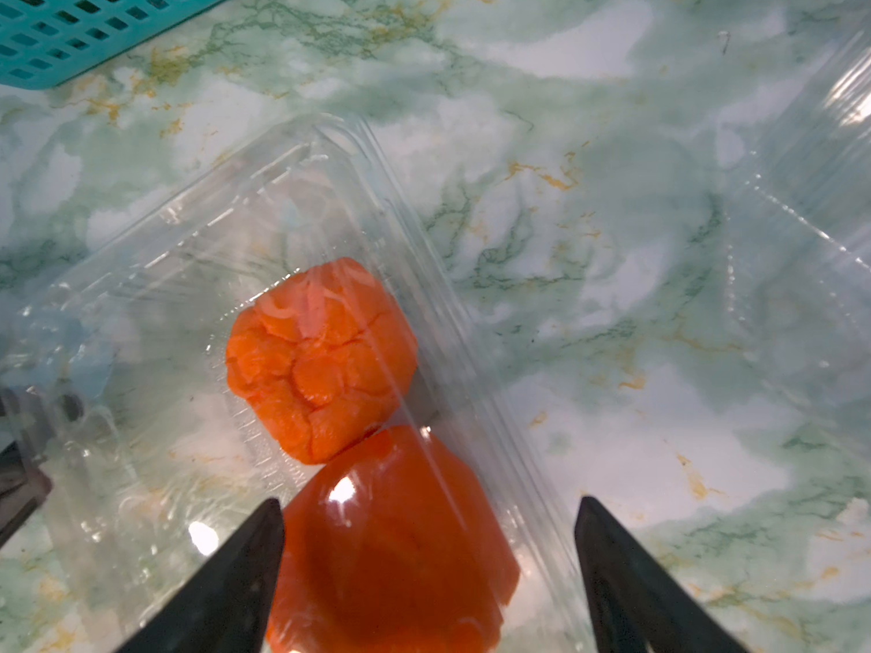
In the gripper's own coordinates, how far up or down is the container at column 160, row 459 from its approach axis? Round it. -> 6 cm down
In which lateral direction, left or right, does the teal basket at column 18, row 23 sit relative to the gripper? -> left
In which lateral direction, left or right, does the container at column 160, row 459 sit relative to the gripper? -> left
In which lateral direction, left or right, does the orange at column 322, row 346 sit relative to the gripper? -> left
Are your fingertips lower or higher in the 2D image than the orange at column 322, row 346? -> lower
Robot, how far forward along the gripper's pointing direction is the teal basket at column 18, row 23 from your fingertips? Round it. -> 12 cm
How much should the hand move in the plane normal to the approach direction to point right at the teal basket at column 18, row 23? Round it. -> 16 cm to the left and 11 cm up
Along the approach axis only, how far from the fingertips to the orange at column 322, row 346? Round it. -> 5 cm
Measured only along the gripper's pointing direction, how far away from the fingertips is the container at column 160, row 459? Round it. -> 7 cm
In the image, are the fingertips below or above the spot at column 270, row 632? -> above
